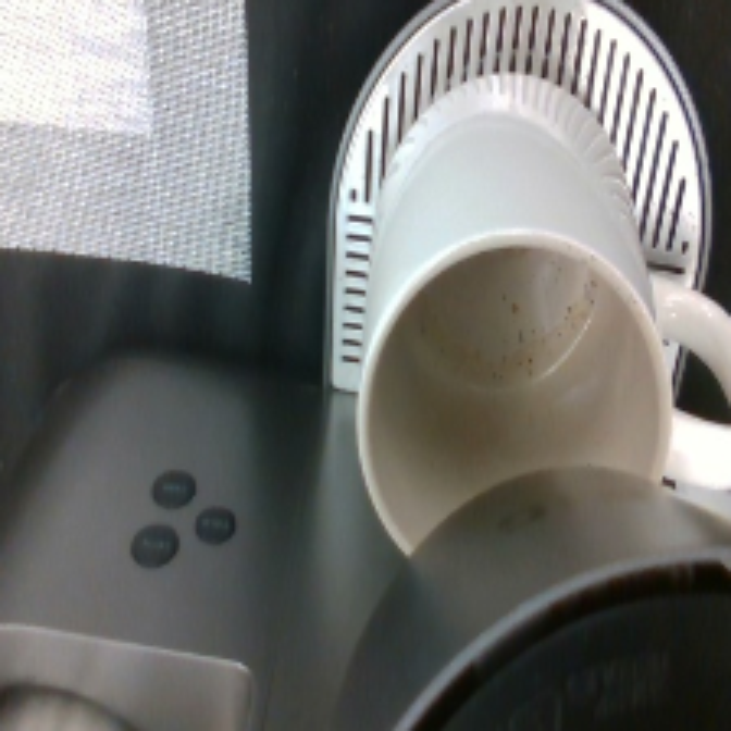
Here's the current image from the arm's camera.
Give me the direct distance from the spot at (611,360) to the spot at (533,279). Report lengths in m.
0.044 m.
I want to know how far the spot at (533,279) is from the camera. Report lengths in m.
0.319 m.
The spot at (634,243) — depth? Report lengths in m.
0.268 m.
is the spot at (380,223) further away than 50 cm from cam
No.
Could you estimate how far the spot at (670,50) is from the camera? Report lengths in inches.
12.2 in.
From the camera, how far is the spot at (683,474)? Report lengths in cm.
25.6 cm.
